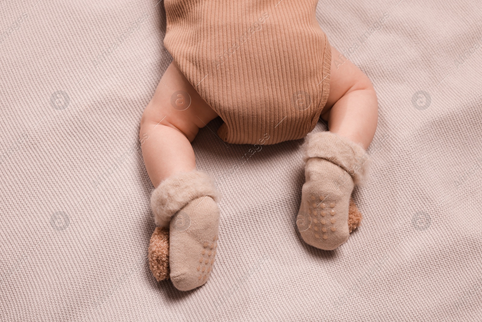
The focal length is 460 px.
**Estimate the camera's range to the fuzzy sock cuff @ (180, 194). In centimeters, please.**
The fuzzy sock cuff @ (180, 194) lies at roughly 38.8 cm from the camera.

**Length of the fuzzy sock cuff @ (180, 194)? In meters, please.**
The overall length of the fuzzy sock cuff @ (180, 194) works out to 0.057 m.

